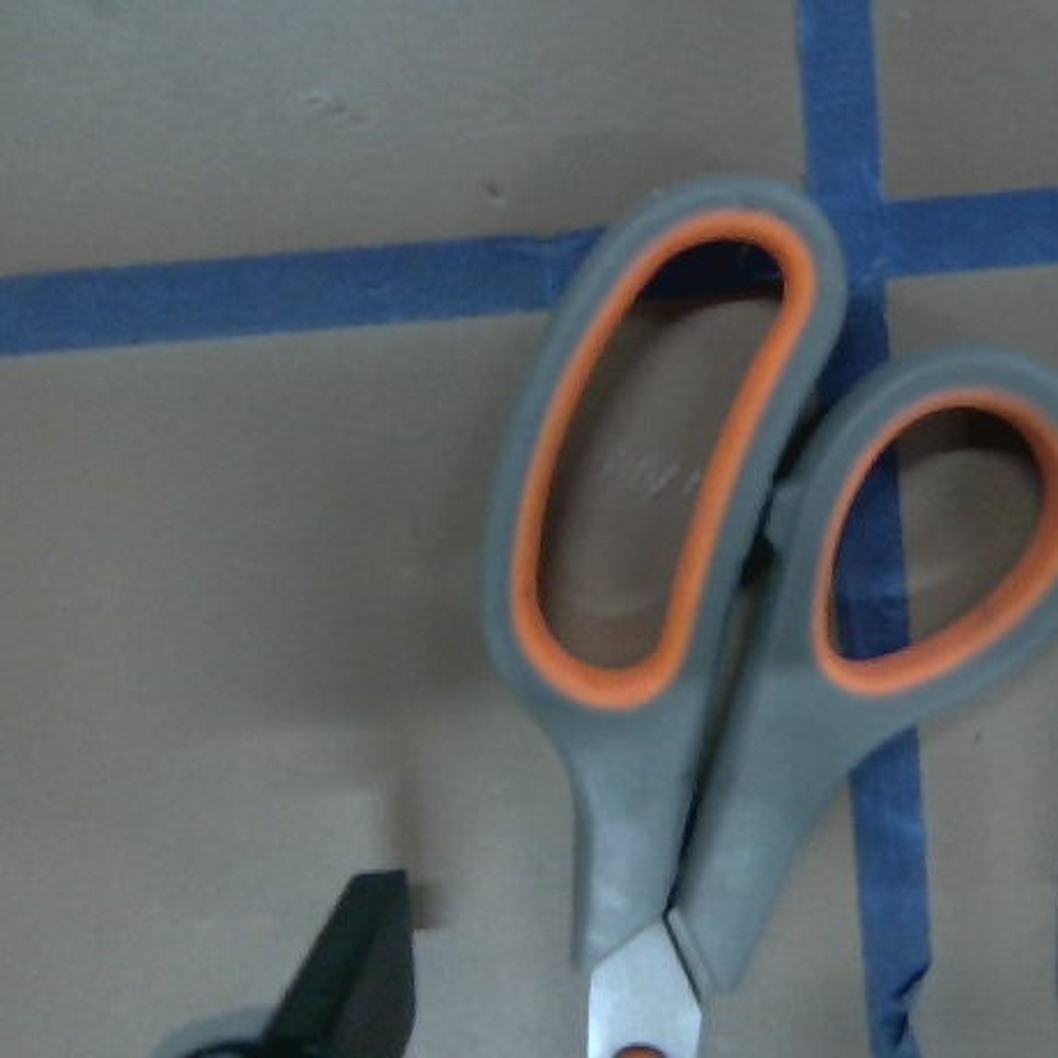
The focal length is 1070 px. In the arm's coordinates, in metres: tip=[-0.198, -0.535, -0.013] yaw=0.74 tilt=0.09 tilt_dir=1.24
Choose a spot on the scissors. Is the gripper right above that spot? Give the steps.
Scissors: at (686, 840)
Spot straight below the gripper: (727, 891)
Gap right in the picture: about -0.008 m
Gap up in the picture: about 0.014 m
Picture right, in the arm's axes = (cos(yaw), sin(yaw)) = (cos(0.74), sin(0.74)) = (0.738, 0.674)
Picture up, in the arm's axes = (-sin(yaw), cos(yaw)) = (-0.674, 0.738)
Move = gap right * picture right + gap up * picture up = -0.008 * (0.738, 0.674) + 0.014 * (-0.674, 0.738) = (-0.015, 0.005) m
New position = tip + move = (-0.198, -0.535) + (-0.015, 0.005) = (-0.213, -0.530) m
Distance to move = sqrt((-0.015)^2 + 0.005^2) = 0.016 m
Lined up (within 0.02 m)? 0.016 < 0.02, so yes
